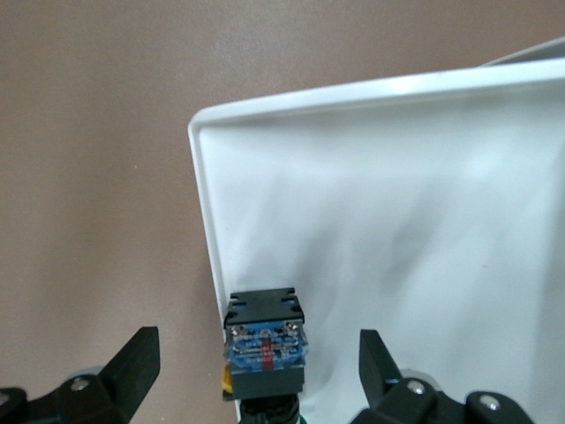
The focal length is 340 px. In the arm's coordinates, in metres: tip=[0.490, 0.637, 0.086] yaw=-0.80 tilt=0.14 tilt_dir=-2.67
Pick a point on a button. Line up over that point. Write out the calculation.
Button: pixel (264, 341)
Going straight down, the gripper lands at: (262, 337)
Error right in the picture ≈ 0.003 m
Error up in the picture ≈ 0.006 m
Picture right, in the arm's axes = (cos(yaw), sin(yaw)) = (cos(-0.80), sin(-0.80)) = (0.697, -0.717)
Picture up, in the arm's axes = (-sin(yaw), cos(yaw)) = (0.717, 0.697)
Move = error right · picture right + error up · picture up = 0.003 · (0.697, -0.717) + 0.006 · (0.717, 0.697) = (0.006, 0.002) m
Goal = tip + move = (0.490, 0.637) + (0.006, 0.002) = (0.496, 0.639) m
Distance to move = √(0.006² + 0.002²) = 0.006 m
Lined up to begin with (within 0.02 m)? 0.006 < 0.02, so yes
